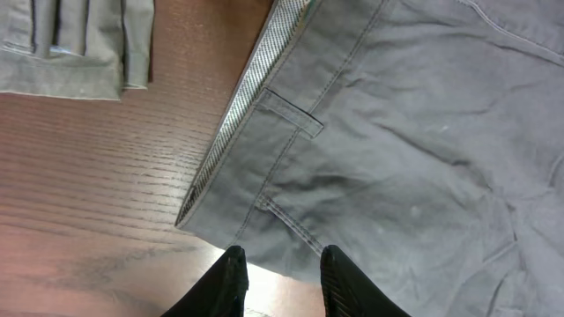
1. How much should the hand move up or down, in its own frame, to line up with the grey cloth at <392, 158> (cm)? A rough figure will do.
Down: 3 cm.
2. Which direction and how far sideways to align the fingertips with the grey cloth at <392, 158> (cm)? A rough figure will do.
Right: 9 cm.
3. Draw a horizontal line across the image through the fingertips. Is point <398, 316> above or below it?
Below.
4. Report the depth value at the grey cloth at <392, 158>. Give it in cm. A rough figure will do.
Approximately 22 cm.
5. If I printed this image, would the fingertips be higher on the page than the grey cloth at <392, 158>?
No.
